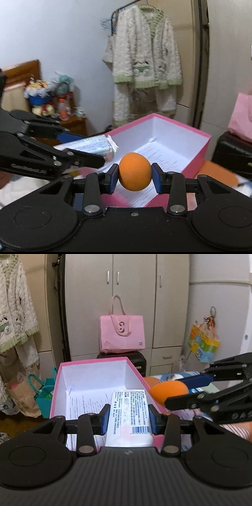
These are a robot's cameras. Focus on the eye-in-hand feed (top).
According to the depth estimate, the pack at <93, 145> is 192 mm from the camera.
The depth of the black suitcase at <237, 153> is 661 mm.
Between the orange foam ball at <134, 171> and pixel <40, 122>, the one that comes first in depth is the orange foam ball at <134, 171>.
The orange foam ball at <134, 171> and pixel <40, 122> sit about 160 mm from each other.
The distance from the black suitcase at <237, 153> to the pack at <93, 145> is 856 mm.
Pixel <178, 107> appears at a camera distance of 1295 mm.
